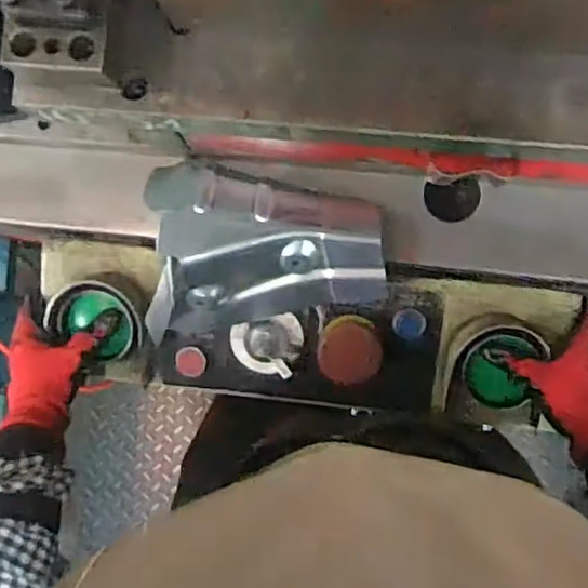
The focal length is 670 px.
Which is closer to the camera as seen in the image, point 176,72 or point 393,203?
point 176,72

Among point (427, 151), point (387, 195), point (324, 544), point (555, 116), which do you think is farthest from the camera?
point (387, 195)

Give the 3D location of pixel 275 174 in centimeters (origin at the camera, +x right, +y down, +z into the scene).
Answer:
(-1.7, -10.6, 59.3)

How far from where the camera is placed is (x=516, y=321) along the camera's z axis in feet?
1.955

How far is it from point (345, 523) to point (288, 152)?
333 mm

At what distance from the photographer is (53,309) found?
611 millimetres

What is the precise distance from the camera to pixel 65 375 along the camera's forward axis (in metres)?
0.582

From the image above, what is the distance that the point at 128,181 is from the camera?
2.032 ft

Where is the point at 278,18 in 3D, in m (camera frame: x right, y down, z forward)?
(-0.011, -0.195, 0.469)

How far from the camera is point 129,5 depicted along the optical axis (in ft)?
1.506

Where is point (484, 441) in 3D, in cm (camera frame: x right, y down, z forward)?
(19.5, 15.0, 68.2)

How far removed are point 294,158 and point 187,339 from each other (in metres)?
0.203

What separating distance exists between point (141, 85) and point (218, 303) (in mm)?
194

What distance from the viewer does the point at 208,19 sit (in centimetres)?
46.9

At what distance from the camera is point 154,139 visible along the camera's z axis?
0.588 m

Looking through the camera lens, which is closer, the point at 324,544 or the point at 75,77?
the point at 324,544

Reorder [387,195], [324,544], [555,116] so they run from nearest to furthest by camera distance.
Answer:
[324,544] < [555,116] < [387,195]

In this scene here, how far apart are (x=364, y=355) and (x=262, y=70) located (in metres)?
0.260

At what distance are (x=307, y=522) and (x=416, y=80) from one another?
322mm

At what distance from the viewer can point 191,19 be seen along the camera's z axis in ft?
1.536

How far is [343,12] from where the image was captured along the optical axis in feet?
1.519

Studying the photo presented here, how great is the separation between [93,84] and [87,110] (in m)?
0.021

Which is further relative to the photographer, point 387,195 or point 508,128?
point 387,195
